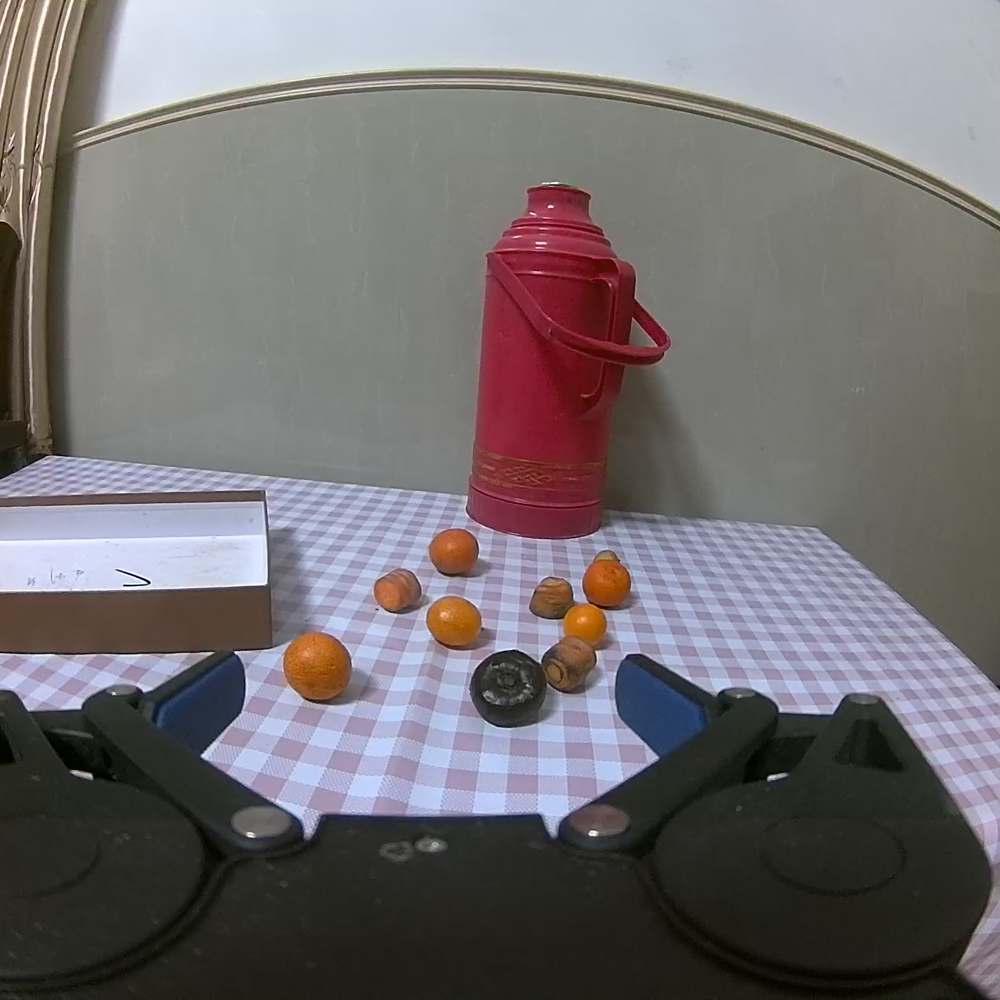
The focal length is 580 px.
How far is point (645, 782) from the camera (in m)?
0.065
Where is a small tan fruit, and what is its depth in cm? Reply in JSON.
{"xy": [555, 595], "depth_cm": 41.7}
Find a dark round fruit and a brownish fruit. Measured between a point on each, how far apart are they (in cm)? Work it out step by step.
Dark round fruit: at (508, 681), depth ≈ 30.2 cm
Brownish fruit: at (568, 665), depth ≈ 32.3 cm
Difference across the image ≈ 3.8 cm
Depth difference = 32.3 − 30.2 = 2.1 cm
Straight-line distance = √(difference across the image² + depth difference²) = √(3.8² + 2.1²) = 4.3 cm
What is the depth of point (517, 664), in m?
0.307
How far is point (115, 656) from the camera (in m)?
0.325
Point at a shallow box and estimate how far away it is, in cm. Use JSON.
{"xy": [115, 571], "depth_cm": 43.0}
